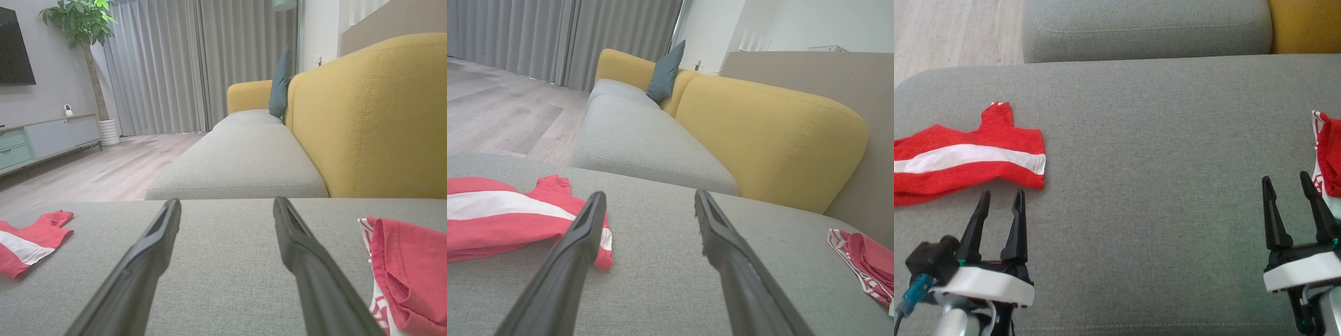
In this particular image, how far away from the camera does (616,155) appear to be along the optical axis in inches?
25.84

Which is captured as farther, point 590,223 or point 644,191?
point 644,191

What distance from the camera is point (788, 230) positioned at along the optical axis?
47.8 cm

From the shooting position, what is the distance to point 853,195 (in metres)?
0.826

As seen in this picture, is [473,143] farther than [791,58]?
No

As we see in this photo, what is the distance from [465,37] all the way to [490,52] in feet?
1.135

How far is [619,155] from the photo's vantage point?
0.661 meters

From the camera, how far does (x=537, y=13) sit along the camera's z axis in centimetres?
290.3

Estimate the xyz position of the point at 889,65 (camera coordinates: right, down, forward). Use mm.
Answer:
(738, -345, 808)

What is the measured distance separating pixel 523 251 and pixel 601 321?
0.114 meters

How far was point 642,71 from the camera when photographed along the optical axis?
2718mm

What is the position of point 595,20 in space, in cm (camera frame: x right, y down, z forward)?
(-105.2, -206.4, 315.1)

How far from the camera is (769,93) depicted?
88.9 centimetres

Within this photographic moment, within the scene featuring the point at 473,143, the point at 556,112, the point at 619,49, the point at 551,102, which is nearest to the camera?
the point at 473,143

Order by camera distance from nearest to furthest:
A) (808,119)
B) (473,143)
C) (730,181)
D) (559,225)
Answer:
1. (559,225)
2. (808,119)
3. (730,181)
4. (473,143)

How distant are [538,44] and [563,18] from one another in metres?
0.498

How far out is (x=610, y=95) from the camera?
4.993ft

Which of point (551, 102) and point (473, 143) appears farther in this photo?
point (551, 102)

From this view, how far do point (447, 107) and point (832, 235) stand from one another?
208.5 centimetres

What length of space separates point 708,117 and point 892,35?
0.864 m

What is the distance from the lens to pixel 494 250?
212 millimetres

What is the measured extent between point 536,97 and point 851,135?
8.431 feet

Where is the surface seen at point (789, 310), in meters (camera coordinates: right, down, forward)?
(0.030, 0.036, 0.057)
